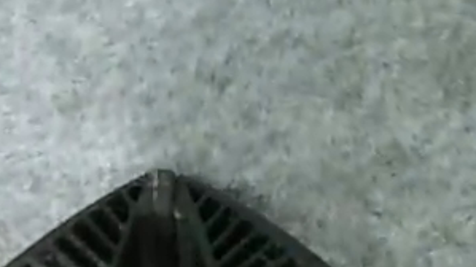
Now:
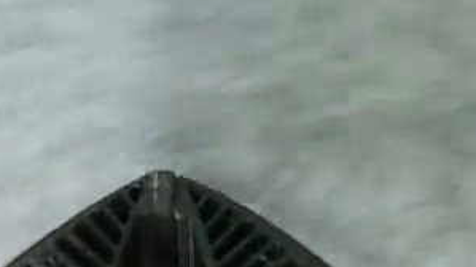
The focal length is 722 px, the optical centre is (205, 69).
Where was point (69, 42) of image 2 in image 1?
out of view
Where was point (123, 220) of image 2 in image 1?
on the gripper
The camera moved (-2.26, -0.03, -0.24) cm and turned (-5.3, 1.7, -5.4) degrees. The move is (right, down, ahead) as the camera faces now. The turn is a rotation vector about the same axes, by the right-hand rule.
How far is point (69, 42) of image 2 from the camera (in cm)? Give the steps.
Match in image 1: out of view, so can't triangulate
Depth ≈ 13.0 cm
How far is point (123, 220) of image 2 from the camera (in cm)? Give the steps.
Match in image 1: it moves with the camera, so can't triangulate
Depth ≈ 11.4 cm
